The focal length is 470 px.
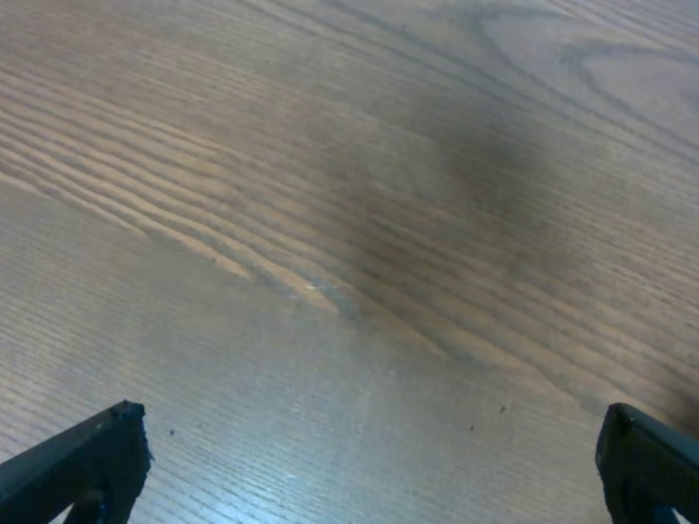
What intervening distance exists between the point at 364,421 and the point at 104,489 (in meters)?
0.213

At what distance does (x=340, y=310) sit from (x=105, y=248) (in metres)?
0.160

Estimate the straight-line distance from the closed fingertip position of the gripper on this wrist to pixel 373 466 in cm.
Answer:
20.4

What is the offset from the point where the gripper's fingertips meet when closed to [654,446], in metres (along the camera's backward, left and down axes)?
(0.023, -0.046, -0.005)

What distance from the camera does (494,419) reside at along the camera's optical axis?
28.5cm

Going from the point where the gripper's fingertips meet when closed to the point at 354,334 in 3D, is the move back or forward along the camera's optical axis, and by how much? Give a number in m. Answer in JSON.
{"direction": "forward", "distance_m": 0.205}

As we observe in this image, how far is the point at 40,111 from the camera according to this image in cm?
34.3

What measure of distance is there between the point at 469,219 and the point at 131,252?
226 mm

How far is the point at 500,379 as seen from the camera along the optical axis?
0.958ft

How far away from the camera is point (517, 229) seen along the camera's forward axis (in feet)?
1.044

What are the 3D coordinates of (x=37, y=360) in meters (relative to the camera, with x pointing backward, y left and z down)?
(-0.296, 0.193, 0.061)

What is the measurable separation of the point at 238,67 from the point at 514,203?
22.4cm

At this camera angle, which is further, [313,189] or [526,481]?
[313,189]

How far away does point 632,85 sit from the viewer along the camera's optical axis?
1.143ft

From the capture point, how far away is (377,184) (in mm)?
327

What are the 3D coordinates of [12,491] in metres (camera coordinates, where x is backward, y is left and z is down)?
(-0.067, 0.047, 0.032)

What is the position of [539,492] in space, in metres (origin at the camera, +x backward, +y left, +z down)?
(-0.274, -0.113, 0.137)

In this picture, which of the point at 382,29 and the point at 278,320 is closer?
the point at 278,320

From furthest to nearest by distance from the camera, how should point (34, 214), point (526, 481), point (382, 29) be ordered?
1. point (382, 29)
2. point (34, 214)
3. point (526, 481)

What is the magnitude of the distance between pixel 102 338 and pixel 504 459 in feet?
0.848

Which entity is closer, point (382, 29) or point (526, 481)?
point (526, 481)

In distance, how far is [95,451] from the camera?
0.275ft

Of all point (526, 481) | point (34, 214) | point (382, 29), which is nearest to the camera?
point (526, 481)

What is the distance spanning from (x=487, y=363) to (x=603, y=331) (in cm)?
8.0

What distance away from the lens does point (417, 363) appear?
29.5cm

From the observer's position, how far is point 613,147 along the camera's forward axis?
0.334 metres

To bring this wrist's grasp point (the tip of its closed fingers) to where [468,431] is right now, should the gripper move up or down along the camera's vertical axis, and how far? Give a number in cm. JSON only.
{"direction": "down", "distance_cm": 6.9}
